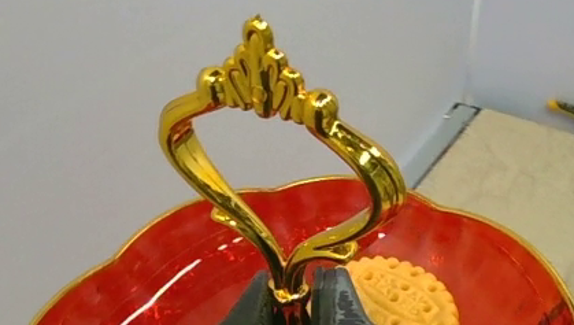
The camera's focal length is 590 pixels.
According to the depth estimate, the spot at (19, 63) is 261 millimetres from the camera.
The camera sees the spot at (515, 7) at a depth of 637 millimetres.
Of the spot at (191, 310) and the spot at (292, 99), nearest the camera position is the spot at (292, 99).
